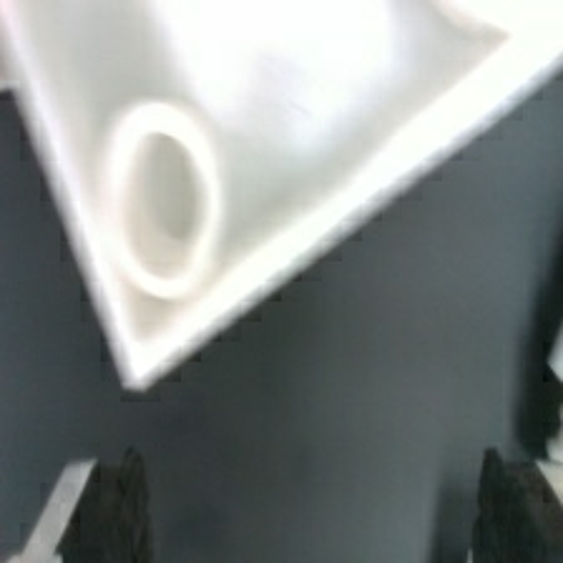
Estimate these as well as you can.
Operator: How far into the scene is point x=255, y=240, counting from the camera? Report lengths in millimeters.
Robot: 151
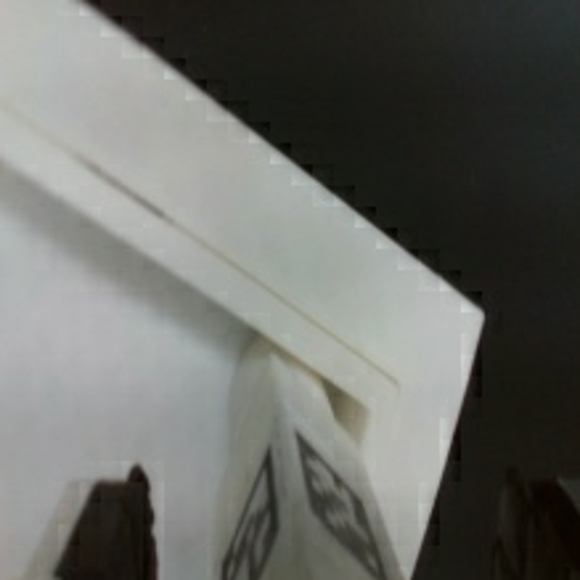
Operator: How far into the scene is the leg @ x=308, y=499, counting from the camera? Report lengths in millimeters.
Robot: 82
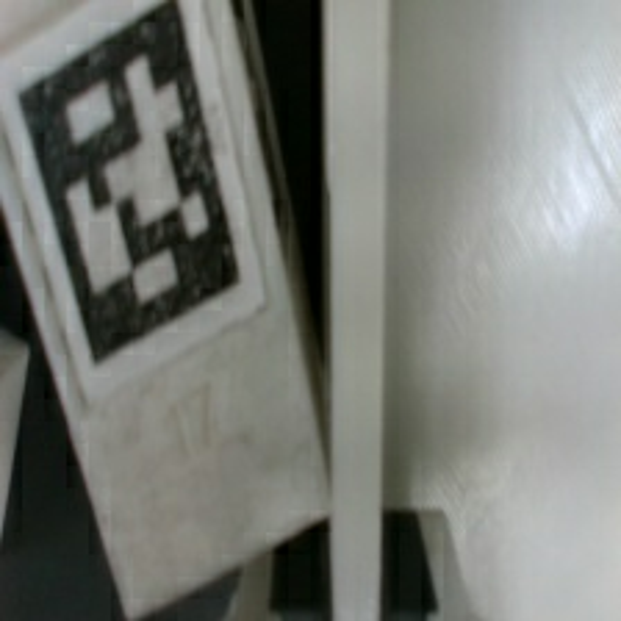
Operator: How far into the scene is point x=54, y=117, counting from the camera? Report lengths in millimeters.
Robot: 51
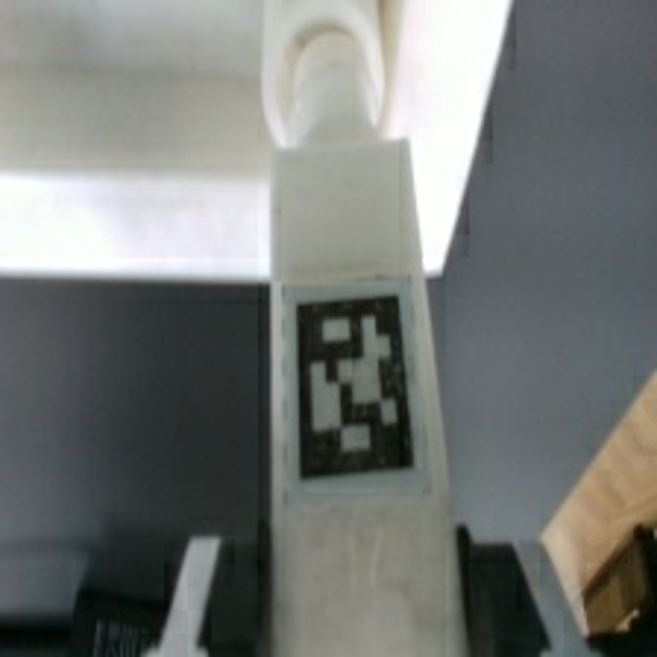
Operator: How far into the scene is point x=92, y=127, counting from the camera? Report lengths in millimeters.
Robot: 143
